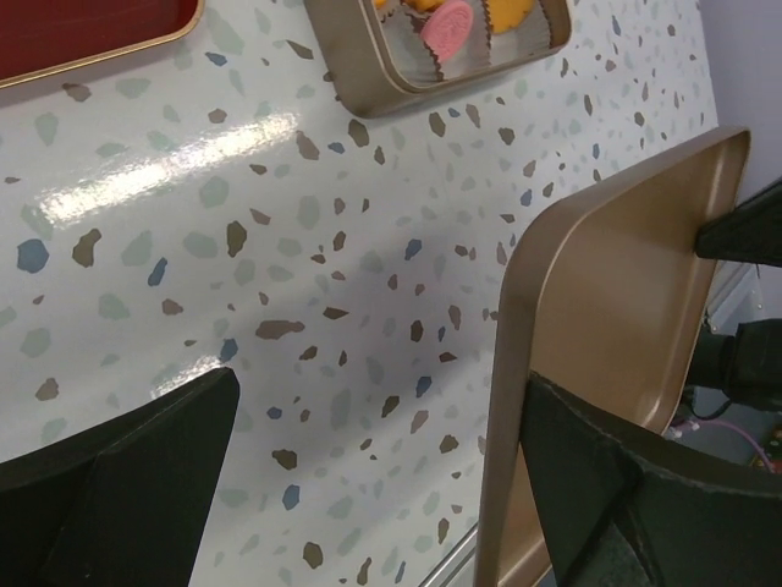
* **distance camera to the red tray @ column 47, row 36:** 0.219 meters.
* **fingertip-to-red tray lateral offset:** 0.154 meters left.
